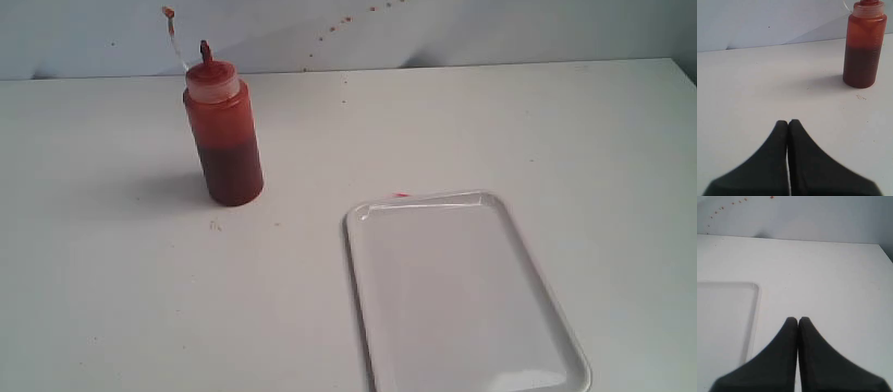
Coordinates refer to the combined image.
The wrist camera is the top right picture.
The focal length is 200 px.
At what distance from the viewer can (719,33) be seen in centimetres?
60.7

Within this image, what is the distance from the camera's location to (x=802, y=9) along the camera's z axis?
1.920 ft

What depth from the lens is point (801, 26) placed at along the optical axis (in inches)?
24.33

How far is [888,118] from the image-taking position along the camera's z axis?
0.359 m

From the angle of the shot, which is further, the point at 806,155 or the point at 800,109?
the point at 800,109

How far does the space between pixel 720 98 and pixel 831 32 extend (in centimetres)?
40.8

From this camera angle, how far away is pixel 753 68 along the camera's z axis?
0.541 metres

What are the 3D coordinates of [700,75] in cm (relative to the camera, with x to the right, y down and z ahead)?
(-25.3, -6.0, 52.9)

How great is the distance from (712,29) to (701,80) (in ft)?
0.604

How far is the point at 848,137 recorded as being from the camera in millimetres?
332

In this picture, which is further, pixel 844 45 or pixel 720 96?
pixel 844 45

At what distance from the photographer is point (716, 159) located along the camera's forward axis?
0.314 m

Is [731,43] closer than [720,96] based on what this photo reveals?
No

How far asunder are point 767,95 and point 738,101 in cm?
6.3

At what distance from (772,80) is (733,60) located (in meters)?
0.179

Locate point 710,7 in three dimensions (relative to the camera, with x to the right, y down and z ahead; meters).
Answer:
(-0.238, -0.254, 0.553)

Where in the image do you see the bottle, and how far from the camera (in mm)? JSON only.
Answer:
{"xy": [863, 47], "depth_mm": 385}

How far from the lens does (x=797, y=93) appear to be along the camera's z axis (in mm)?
435
